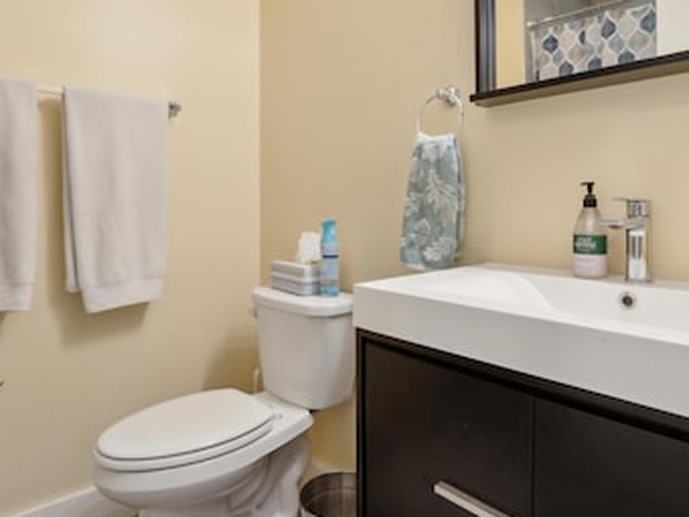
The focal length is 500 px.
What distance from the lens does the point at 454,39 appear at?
127 centimetres

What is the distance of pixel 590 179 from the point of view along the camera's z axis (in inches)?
41.1

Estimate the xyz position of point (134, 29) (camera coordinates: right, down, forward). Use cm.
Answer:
(-71, -79, 164)

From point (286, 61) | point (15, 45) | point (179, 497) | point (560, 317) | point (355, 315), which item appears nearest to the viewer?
point (560, 317)

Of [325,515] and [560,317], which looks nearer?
[560,317]

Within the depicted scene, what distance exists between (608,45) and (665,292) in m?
0.51

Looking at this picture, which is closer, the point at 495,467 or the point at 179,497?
the point at 495,467

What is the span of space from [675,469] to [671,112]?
2.17ft

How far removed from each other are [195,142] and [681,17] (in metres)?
1.51

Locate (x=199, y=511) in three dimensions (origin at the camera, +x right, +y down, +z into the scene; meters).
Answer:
(-0.35, 0.61, 1.32)

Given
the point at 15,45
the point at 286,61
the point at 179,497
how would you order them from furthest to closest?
the point at 286,61 > the point at 15,45 > the point at 179,497

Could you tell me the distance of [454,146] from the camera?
4.10ft

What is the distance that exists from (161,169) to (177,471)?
943mm

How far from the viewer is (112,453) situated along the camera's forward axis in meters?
1.18

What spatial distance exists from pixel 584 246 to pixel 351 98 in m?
0.89

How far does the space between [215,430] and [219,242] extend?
82 centimetres

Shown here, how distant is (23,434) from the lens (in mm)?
1562

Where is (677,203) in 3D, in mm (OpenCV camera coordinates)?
(643, -110, 927)

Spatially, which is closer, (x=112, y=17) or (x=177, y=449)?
(x=177, y=449)

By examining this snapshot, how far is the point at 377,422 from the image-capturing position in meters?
1.00

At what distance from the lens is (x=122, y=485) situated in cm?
116

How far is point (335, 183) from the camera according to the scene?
166cm

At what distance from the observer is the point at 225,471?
4.02ft
